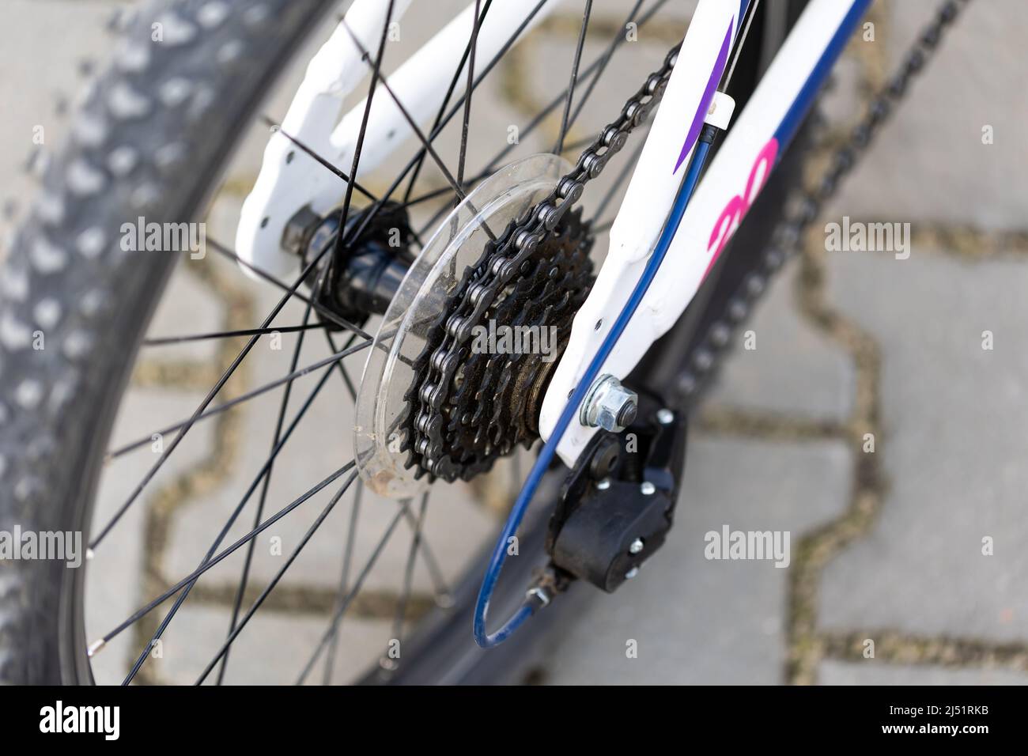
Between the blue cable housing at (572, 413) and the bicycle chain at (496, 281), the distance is 65 mm.
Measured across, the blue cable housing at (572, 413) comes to 5 mm.
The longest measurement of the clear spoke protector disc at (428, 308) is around 139 mm.
